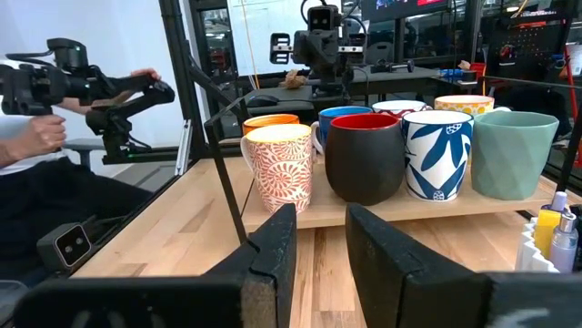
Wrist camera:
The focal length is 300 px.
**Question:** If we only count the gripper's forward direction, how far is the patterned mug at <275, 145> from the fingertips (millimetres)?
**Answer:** about 229 mm

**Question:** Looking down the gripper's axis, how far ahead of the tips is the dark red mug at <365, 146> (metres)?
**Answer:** about 0.235 m

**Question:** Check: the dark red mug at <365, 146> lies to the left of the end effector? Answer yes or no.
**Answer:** no

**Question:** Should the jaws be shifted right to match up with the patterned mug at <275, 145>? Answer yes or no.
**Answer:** no

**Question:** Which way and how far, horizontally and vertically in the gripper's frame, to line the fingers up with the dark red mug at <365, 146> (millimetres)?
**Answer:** 69 mm right / 45 mm down

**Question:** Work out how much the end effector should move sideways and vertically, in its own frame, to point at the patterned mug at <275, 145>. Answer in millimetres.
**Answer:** 34 mm left / 42 mm down

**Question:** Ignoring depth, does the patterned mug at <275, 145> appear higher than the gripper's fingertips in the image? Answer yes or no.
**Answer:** yes

